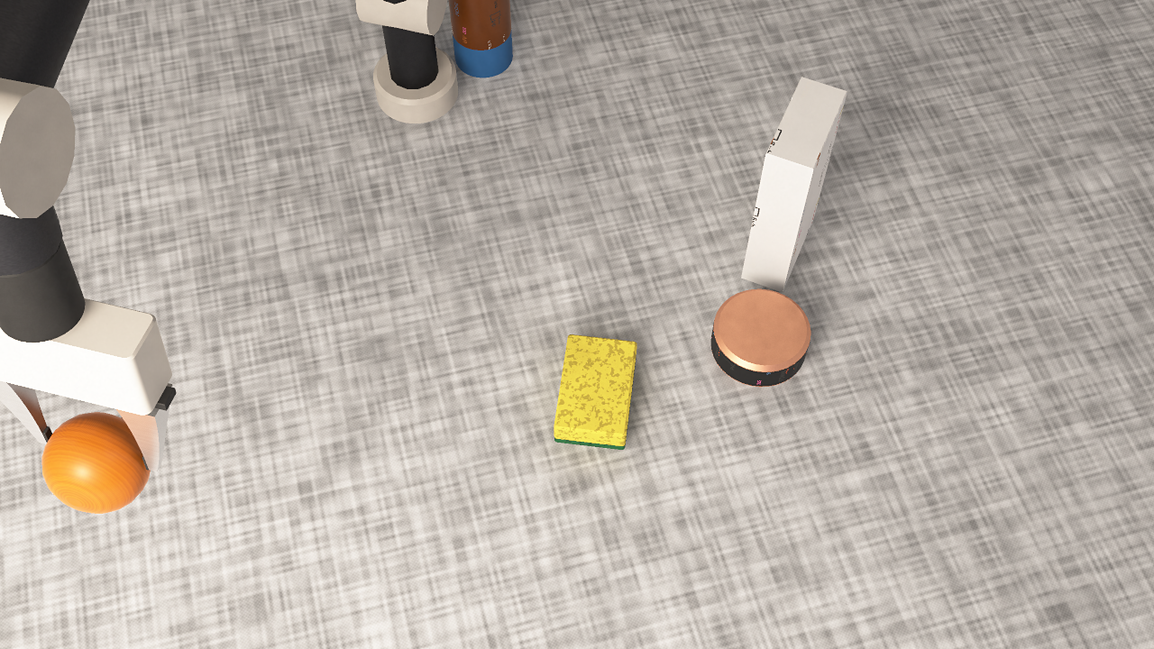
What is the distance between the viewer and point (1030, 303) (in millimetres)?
1188

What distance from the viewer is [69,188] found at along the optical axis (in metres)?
1.254

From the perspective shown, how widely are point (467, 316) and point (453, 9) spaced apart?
1.030 ft

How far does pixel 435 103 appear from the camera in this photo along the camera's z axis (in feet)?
4.192

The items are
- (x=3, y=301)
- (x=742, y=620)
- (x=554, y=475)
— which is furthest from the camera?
(x=554, y=475)

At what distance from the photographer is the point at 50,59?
0.617 m

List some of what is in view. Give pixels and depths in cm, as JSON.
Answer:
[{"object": "sponge", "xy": [595, 392], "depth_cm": 110.6}, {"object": "can", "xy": [760, 337], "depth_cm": 112.7}]

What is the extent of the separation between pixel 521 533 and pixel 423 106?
0.449 m

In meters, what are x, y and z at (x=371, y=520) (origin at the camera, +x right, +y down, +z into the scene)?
(-0.170, 0.162, 1.074)

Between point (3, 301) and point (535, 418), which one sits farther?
point (535, 418)

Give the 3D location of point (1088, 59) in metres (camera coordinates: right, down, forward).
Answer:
(0.531, -0.275, 1.348)

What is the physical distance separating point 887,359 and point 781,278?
0.119 m

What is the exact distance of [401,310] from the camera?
1.182 m

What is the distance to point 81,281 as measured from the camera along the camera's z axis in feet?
3.928

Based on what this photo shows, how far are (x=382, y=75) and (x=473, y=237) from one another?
0.199 m

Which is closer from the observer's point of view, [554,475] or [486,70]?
[554,475]

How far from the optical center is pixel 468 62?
4.319ft

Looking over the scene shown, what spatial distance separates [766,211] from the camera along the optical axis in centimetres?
110.7
